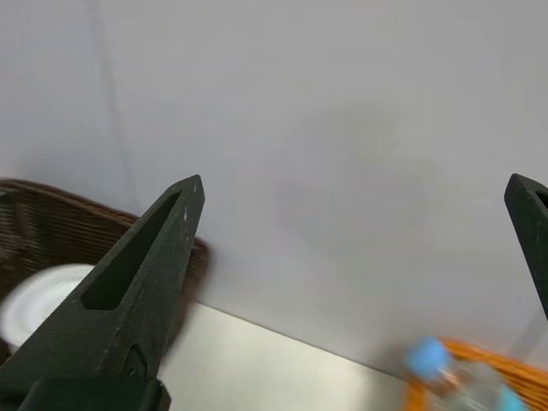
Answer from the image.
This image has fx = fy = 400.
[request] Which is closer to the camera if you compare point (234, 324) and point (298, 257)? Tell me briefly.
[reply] The nearer to the camera, of point (234, 324) and point (298, 257), is point (298, 257).
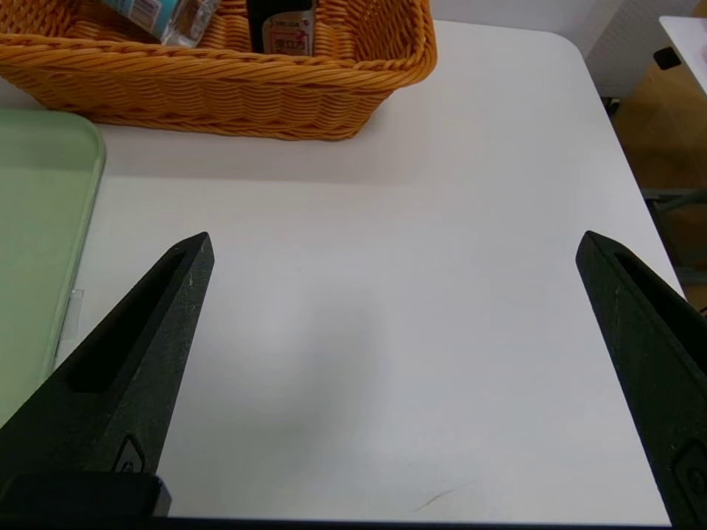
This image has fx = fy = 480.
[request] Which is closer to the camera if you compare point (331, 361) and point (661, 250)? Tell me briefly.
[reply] The nearer to the camera, of point (331, 361) and point (661, 250), is point (331, 361).
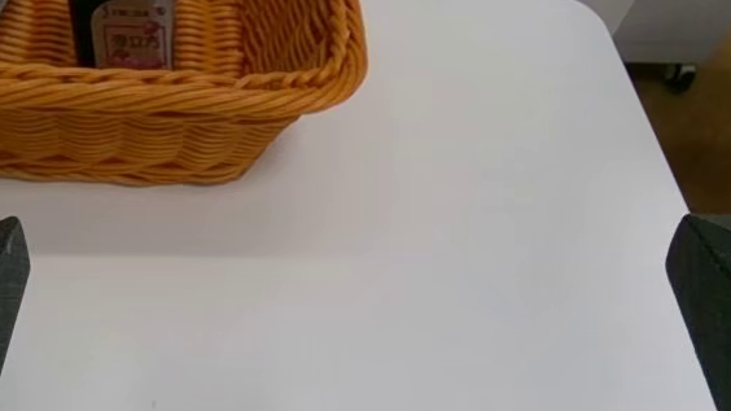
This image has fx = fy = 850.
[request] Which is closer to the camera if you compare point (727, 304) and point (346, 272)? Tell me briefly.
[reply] The nearer to the camera, of point (727, 304) and point (346, 272), is point (727, 304).
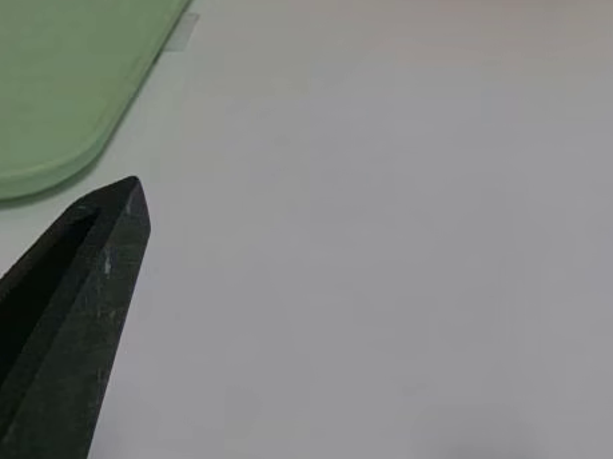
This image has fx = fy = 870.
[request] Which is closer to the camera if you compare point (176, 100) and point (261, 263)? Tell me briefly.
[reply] The nearer to the camera, of point (176, 100) and point (261, 263), is point (261, 263).
